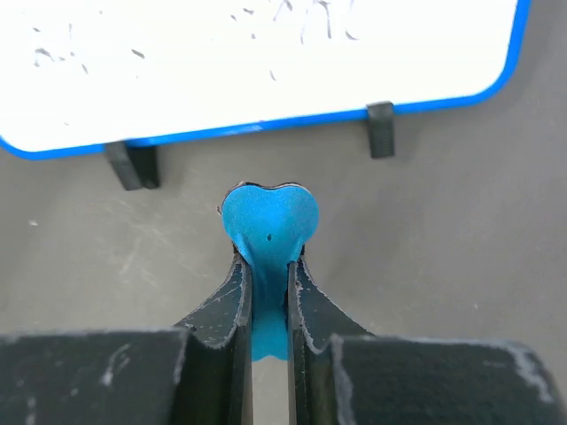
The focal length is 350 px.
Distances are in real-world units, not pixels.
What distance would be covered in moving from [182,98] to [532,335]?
0.246m

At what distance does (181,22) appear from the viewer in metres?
0.170

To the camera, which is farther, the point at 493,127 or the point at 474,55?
the point at 493,127

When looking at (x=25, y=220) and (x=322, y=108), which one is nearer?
(x=322, y=108)

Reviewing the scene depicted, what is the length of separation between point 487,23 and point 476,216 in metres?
0.105

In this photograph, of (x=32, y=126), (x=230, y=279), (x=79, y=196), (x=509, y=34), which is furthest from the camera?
(x=79, y=196)

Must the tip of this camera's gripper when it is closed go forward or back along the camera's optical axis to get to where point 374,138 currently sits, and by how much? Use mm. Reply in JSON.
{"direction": "forward", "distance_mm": 42}

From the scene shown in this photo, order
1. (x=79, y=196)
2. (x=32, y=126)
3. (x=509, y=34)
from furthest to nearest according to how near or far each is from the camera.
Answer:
(x=79, y=196) → (x=32, y=126) → (x=509, y=34)

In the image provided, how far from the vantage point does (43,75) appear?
189mm

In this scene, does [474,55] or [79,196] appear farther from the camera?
[79,196]

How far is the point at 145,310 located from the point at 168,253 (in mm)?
42

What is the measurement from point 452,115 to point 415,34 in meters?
0.066

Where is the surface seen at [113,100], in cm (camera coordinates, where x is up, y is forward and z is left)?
(6.5, 19.5, 9.6)

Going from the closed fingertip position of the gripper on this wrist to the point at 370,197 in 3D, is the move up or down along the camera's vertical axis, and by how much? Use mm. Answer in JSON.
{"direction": "up", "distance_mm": 31}

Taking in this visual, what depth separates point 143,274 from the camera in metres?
0.235

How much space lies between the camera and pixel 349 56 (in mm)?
175

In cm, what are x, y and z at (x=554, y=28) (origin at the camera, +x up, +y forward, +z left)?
(11.2, 20.7, -16.3)

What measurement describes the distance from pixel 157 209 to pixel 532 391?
0.232 m

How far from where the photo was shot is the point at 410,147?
21.5 cm

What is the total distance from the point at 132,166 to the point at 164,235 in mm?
52

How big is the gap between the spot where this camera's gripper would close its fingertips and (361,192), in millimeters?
94

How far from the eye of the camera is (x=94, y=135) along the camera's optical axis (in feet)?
0.683

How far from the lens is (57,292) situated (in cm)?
24.4

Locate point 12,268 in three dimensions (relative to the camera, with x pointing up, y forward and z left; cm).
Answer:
(-3.9, 24.8, 19.6)

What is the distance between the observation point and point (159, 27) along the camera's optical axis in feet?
0.565

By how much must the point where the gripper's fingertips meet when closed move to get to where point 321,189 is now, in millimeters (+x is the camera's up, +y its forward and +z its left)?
(36, 73, -28)

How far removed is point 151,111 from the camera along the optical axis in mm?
197
